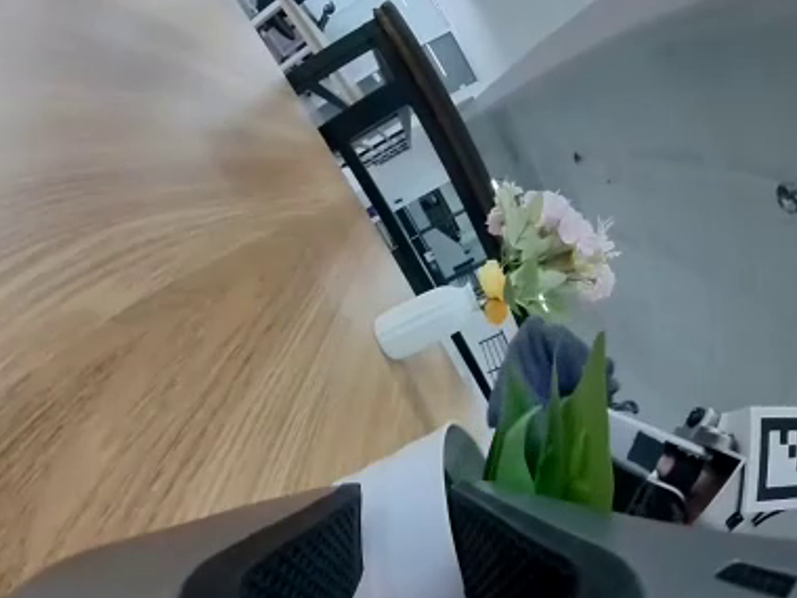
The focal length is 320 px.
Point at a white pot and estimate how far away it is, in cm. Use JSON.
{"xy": [437, 315], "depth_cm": 34.6}
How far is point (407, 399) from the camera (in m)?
0.378
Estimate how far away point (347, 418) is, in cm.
24.2
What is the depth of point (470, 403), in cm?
73.8
